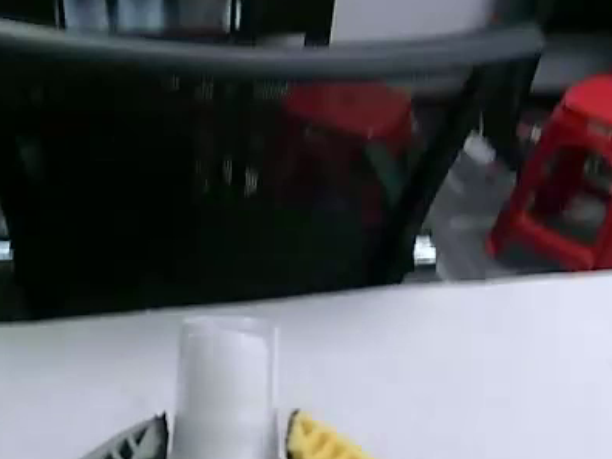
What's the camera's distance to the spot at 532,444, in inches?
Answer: Approx. 19.0 inches
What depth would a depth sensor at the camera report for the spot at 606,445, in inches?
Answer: Approx. 19.4 inches
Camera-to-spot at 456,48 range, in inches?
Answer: Approx. 22.0 inches
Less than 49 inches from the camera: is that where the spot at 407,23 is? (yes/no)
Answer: No
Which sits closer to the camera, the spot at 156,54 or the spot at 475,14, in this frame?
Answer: The spot at 156,54
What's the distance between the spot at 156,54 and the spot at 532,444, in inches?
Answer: Approx. 14.9 inches
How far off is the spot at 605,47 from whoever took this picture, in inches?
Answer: Approx. 81.8 inches
